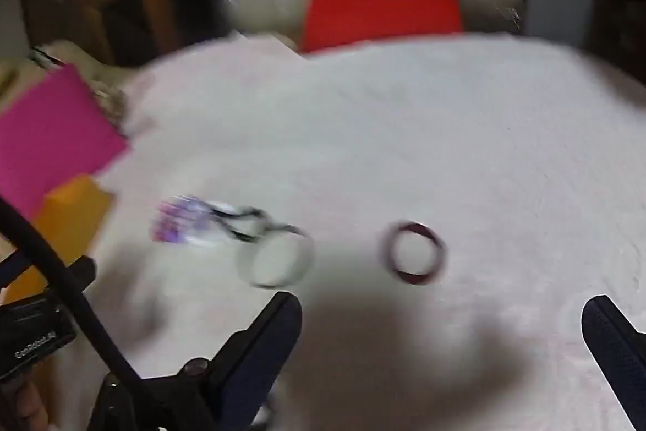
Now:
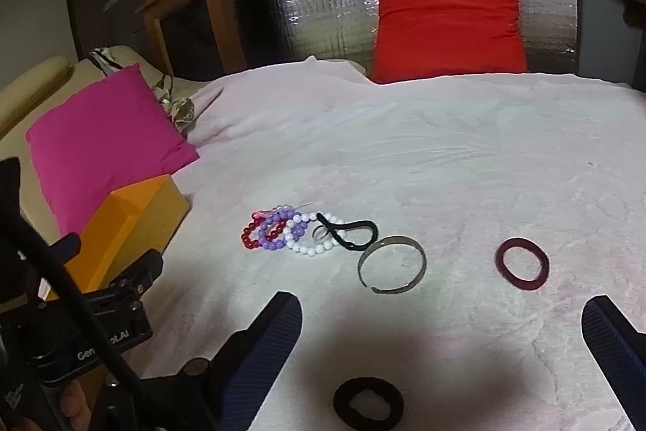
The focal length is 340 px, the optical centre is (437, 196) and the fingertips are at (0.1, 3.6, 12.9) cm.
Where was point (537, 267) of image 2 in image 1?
[429, 255]
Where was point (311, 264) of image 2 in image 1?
[206, 257]
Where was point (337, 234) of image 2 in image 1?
[231, 225]
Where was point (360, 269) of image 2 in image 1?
[248, 261]
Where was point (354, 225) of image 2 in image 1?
[247, 215]
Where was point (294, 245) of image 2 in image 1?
[194, 238]
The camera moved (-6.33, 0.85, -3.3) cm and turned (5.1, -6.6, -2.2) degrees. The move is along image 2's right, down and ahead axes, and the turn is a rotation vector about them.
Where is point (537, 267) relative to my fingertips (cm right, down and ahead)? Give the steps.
Match in image 1: (429, 255)
Lens distortion: small
With the camera's turn undone = (429, 255) rotated by (-5.1, 6.6, 2.2) degrees = (466, 287)
Disparity in x = 466 - 537 = -71 px
Pixels from centre = 466 - 437 = 29 px
Depth = (focal length · move right - pixels from centre · move ahead) / disparity = (340 · (-6.33) - 29 · (-3.3)) / (-71) = (-2152.2 - (-95.7)) / (-71) = -2056.5 / (-71) = 29.0 cm
Right of the camera ≈ 8.8 cm
Down from the camera ≈ 6.3 cm
From the fingertips = (right, down, depth) - fingertips = (8.8, 6.3, 29.0) - (0.1, 3.6, 12.9) = (8.7, 2.7, 16.1) cm
Between the fingers? no
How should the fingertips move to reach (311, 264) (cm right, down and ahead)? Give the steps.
Match in image 1: (206, 257)
Lens distortion: too large to triangulate
Estimated depth ≈ 31.2 cm
Right of the camera ≈ -12.4 cm
Down from the camera ≈ 6.7 cm
From the fingertips = (right, down, depth) - fingertips = (-12.4, 6.7, 31.2) - (0.1, 3.6, 12.9) = (-12.5, 3.1, 18.3) cm
Between the fingers? no
